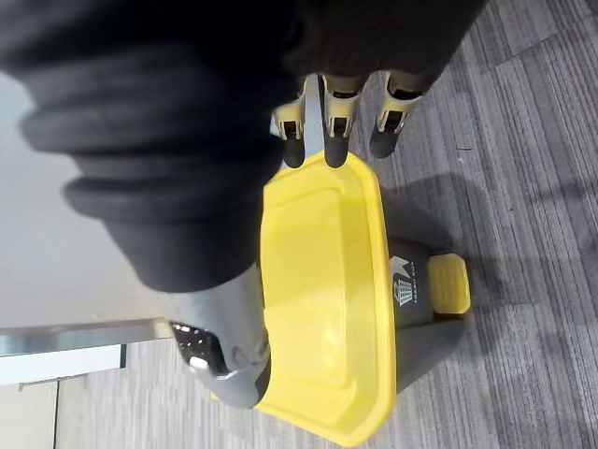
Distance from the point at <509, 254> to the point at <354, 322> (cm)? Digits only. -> 41.5
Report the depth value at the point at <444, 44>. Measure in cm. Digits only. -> 6.7
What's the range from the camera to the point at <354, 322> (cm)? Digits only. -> 27.7
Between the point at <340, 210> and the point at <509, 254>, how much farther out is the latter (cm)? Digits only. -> 20.9
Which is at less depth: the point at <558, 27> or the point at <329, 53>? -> point at <329, 53>
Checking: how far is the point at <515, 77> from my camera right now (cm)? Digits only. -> 54.3
